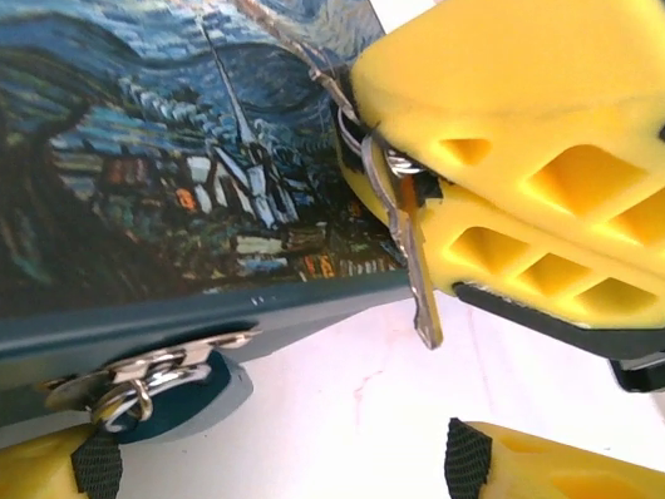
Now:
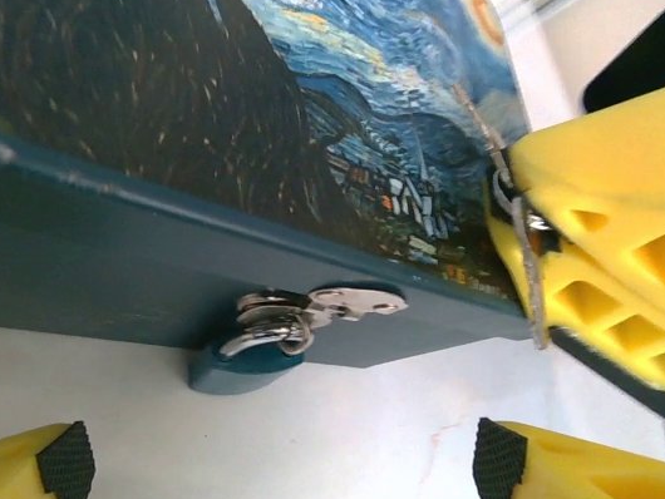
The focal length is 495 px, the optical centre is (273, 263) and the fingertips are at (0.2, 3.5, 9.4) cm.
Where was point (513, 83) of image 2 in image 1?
out of view
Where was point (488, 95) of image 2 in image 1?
[326, 3]
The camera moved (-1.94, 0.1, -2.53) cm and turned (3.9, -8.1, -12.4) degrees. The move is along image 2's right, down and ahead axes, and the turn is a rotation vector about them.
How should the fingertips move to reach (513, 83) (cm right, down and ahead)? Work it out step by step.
Match in image 1: out of view, so can't triangulate
Depth ≈ 16.1 cm
Right of the camera = (x − centre x) × depth ÷ focal length = (513 − 273) × 16.1 ÷ 495 = 7.8 cm
Down from the camera = (y − centre y) × depth ÷ focal length = (83 − 263) × 16.1 ÷ 495 = -5.9 cm
Offset = (right, down, depth) − fingertips = (7.8, -5.9, 16.1) − (0.2, 3.5, 9.4) = (7.6, -9.4, 6.7) cm
Would closing now pinch that exact spot? no
